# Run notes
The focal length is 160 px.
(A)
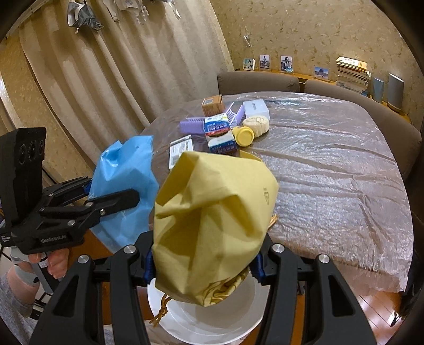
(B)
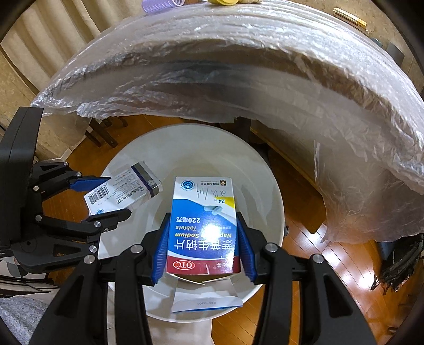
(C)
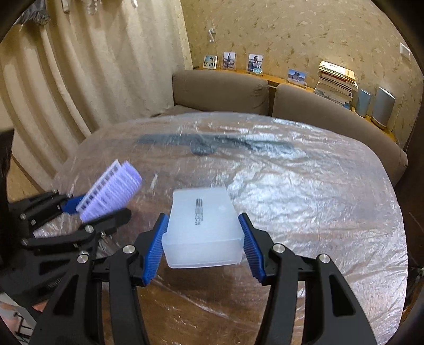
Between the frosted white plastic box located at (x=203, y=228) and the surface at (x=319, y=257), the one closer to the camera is the surface at (x=319, y=257).
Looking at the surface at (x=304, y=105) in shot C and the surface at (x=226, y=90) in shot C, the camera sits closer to the surface at (x=304, y=105) in shot C.
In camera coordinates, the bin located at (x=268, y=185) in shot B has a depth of 17.5 cm.
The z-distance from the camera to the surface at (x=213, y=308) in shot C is 10.8 cm.
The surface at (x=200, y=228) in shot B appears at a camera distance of 9.5 cm.
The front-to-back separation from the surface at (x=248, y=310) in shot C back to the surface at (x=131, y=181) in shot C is 4.4 cm.
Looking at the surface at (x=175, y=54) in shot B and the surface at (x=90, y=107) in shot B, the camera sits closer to the surface at (x=175, y=54) in shot B.
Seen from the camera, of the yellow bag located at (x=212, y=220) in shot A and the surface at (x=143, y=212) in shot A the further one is the surface at (x=143, y=212) in shot A.
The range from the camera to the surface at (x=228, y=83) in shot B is 7.7 cm.
